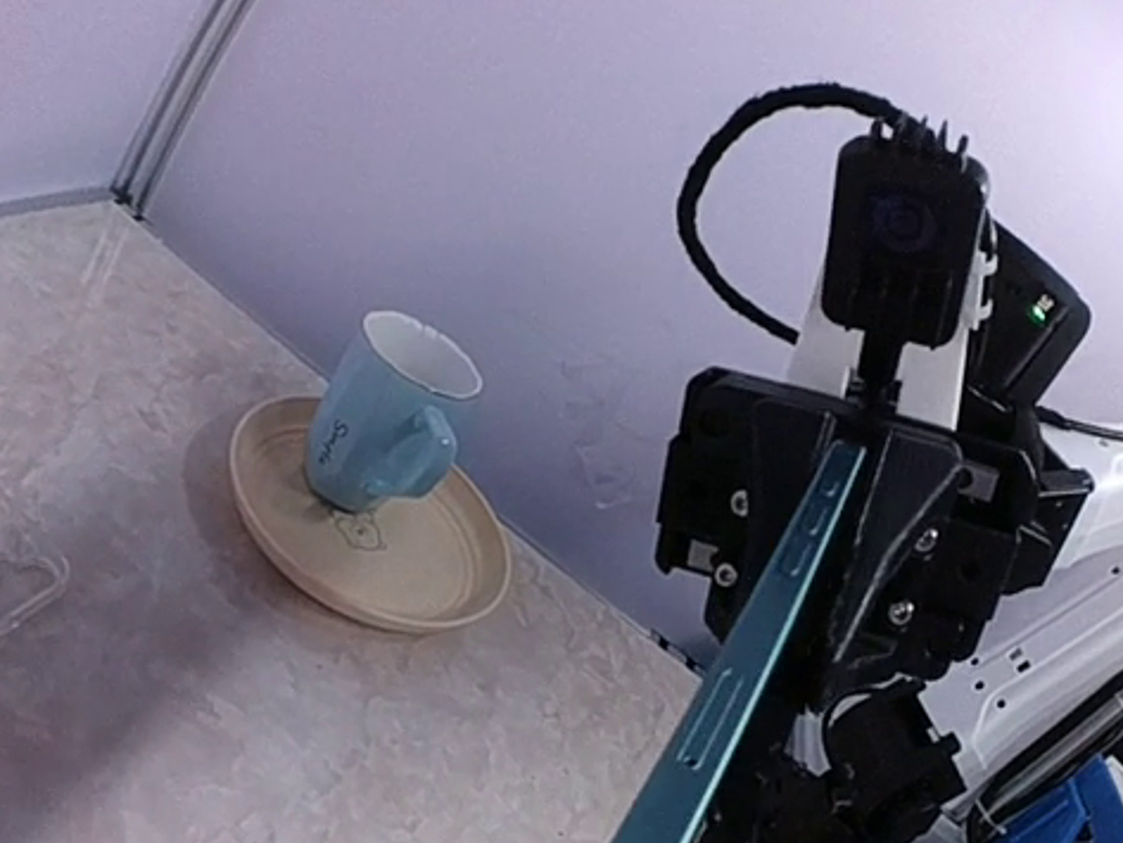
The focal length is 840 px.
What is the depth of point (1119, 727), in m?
0.689
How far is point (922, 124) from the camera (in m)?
0.167
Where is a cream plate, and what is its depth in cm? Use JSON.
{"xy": [459, 578], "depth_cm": 54.5}
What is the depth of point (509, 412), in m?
0.689
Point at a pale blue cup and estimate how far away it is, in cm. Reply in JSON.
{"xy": [388, 426], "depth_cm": 46.3}
